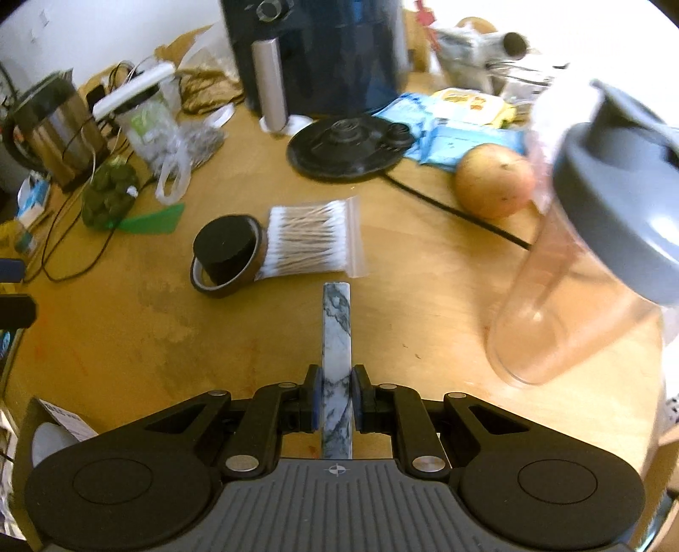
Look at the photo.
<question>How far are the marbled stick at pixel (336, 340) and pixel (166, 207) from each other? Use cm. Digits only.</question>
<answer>34.7</answer>
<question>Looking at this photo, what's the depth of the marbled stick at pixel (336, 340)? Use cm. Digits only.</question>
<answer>14.7</answer>
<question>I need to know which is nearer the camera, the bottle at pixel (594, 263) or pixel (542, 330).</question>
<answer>bottle at pixel (594, 263)</answer>
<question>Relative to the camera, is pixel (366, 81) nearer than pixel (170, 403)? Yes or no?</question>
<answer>no</answer>
